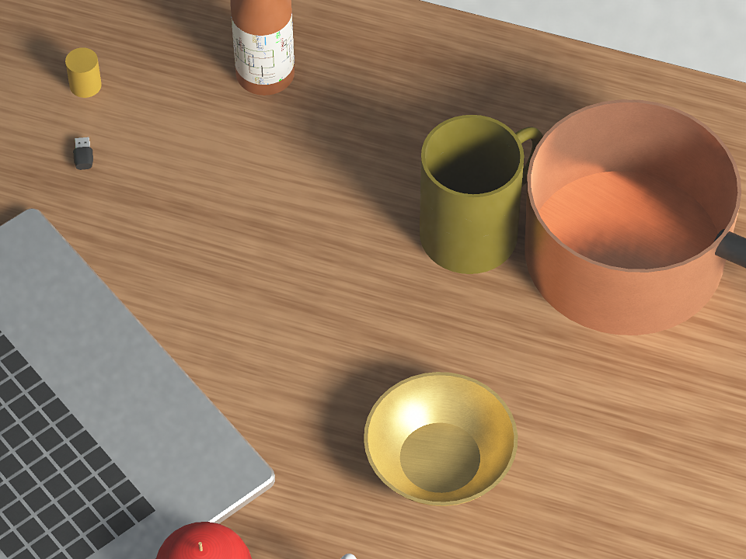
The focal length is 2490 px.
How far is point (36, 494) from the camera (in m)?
1.914
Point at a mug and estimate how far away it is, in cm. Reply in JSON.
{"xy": [472, 169], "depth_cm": 205.4}
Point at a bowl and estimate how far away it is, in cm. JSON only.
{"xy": [440, 439], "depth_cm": 195.1}
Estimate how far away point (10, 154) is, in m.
2.111
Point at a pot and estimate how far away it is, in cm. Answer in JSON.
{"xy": [631, 216], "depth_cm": 206.9}
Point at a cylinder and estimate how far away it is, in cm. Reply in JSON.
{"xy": [83, 72], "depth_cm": 211.7}
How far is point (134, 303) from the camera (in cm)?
202.7
